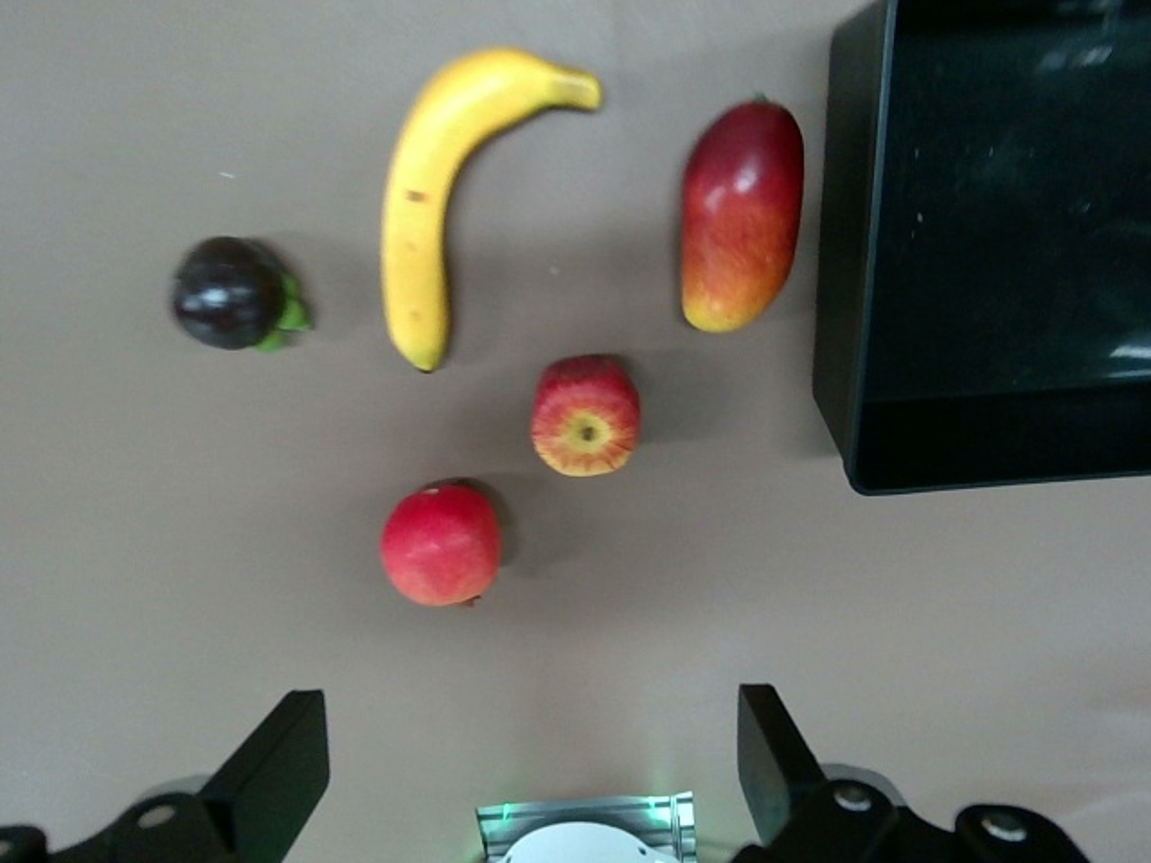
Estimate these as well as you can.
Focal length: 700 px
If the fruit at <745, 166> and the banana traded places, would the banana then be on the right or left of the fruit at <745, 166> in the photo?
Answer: right
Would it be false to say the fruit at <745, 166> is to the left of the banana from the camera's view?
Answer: yes
